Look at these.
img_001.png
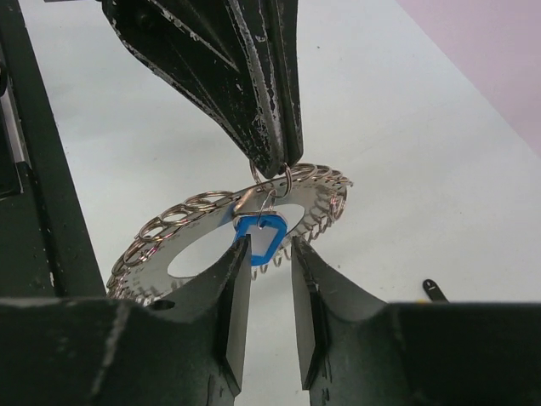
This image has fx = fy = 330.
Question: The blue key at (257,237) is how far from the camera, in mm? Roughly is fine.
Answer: 152

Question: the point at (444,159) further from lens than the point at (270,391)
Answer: Yep

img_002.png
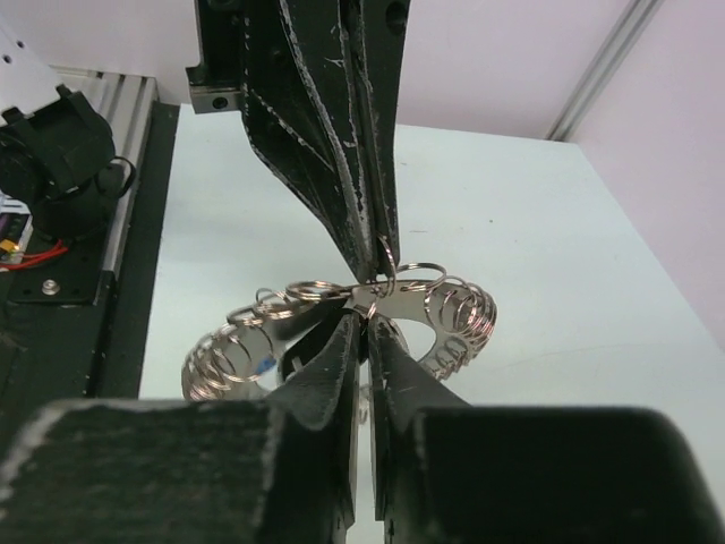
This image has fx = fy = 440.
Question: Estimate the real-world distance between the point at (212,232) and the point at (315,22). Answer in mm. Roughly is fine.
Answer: 417

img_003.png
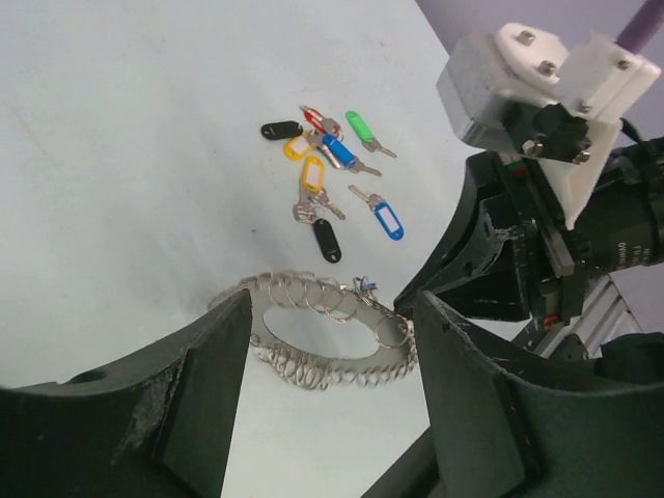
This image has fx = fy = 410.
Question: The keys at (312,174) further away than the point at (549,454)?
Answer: Yep

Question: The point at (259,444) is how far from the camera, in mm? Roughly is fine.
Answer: 310

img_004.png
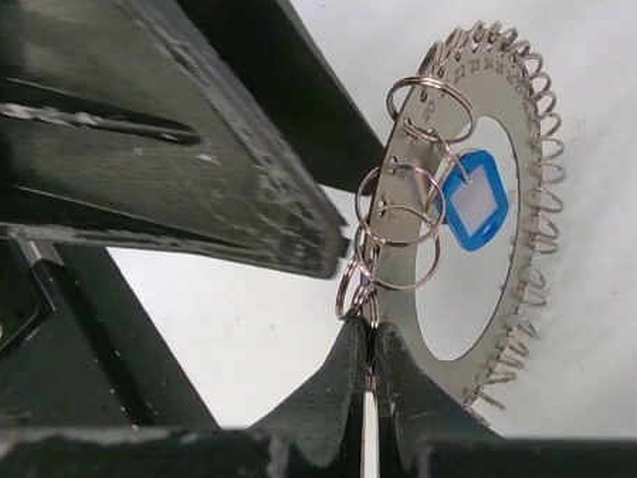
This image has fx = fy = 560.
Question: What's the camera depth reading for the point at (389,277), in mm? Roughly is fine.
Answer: 145

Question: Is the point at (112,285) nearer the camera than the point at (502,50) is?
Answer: Nope

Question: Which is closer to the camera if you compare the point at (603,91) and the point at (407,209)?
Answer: point at (407,209)

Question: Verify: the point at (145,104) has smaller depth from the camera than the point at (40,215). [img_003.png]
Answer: Nope

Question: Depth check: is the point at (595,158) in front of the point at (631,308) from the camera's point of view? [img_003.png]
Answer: Yep

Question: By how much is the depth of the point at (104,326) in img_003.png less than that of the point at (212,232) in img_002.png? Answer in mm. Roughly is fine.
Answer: 227

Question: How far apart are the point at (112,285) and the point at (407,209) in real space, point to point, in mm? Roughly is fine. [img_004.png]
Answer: 281

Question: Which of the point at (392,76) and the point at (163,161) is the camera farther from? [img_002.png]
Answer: point at (163,161)

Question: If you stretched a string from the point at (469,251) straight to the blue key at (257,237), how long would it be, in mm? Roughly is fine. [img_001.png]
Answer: 407

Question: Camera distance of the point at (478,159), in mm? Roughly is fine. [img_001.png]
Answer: 534

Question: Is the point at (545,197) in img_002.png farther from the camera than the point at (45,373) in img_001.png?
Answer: Yep

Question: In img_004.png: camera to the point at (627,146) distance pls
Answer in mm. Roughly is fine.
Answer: 272

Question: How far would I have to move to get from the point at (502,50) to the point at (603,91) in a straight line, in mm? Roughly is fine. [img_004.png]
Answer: 141

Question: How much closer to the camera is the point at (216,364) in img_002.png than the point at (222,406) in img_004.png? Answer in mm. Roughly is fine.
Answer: 146

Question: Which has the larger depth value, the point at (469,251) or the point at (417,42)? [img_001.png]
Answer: point at (417,42)

